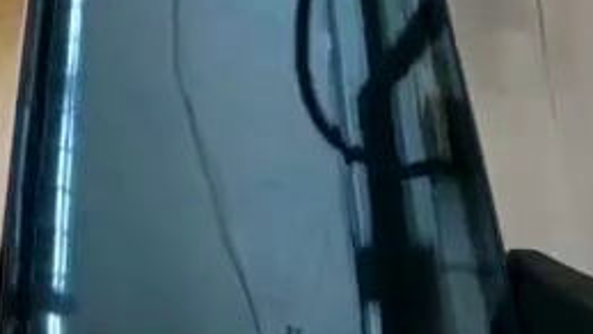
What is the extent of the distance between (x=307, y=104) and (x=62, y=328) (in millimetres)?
48

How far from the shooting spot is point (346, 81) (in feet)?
0.38

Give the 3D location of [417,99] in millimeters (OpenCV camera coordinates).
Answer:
(18, -10, 116)

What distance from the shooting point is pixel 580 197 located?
216mm

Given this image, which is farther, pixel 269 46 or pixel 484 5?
pixel 484 5

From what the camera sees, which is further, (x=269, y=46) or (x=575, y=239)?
(x=575, y=239)

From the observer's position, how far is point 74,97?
108mm

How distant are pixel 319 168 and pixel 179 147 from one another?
0.02 meters

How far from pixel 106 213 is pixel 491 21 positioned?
17.9 cm

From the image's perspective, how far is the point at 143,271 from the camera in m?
0.10

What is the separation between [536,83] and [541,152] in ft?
0.08

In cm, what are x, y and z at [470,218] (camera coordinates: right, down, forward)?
(2.4, 0.7, 10.8)

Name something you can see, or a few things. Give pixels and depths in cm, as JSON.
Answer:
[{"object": "dark smartphone", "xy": [239, 124], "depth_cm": 10.9}]

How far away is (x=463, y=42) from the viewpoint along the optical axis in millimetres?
242

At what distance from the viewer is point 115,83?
0.359 ft

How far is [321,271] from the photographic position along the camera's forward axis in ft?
0.33

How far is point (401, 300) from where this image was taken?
0.10 meters
